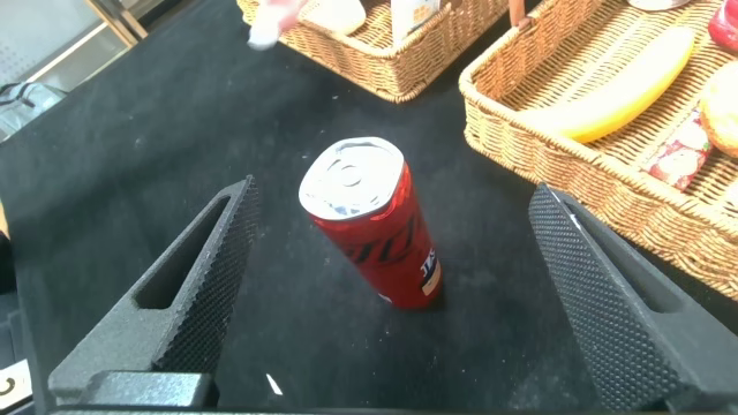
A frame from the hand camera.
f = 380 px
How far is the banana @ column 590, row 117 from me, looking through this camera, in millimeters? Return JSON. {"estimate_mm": 298}
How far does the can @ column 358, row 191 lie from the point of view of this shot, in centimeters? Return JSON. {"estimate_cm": 19.0}
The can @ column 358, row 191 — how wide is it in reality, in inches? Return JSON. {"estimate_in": 2.0}
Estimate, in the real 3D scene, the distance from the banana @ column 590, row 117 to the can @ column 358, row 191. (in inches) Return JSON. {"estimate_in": 8.8}
